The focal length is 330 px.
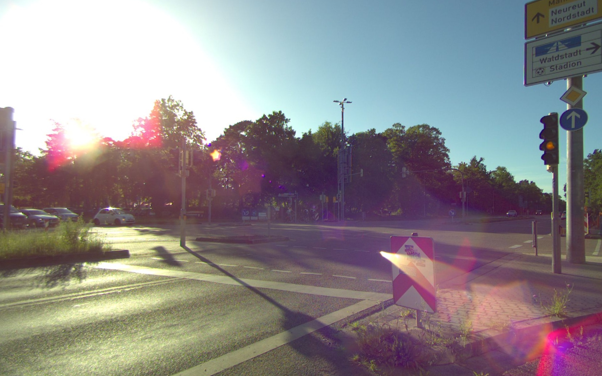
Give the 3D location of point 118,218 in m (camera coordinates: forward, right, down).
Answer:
(28.51, -15.65, 2.57)

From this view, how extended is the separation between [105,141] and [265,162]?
41217 millimetres

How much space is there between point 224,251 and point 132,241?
397 centimetres

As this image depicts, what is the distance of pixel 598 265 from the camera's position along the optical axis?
803 cm

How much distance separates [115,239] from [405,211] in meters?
59.0

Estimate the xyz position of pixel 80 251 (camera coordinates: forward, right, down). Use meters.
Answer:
(8.27, -5.52, 1.54)

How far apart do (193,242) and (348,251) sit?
17.7 ft

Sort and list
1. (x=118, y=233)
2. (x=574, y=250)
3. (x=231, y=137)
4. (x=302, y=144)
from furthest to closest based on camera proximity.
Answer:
(x=231, y=137) → (x=302, y=144) → (x=118, y=233) → (x=574, y=250)

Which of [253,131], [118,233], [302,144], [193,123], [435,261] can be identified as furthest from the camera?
[253,131]

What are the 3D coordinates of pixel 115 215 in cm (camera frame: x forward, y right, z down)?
(2867, -1601, 228)

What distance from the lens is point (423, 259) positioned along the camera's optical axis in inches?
342

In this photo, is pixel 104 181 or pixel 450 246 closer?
pixel 450 246

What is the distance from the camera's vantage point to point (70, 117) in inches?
2741

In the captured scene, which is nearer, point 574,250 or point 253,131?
point 574,250

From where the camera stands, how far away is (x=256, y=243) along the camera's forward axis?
36.8 feet

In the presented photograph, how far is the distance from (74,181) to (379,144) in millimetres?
67085

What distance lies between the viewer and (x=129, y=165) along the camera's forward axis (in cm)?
4742

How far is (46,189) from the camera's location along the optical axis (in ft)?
236

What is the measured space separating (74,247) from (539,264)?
453 inches

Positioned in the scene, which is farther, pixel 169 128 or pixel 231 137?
pixel 231 137

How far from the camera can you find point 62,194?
7726 cm

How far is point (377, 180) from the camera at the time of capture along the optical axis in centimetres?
6342

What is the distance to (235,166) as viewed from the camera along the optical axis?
53.4m
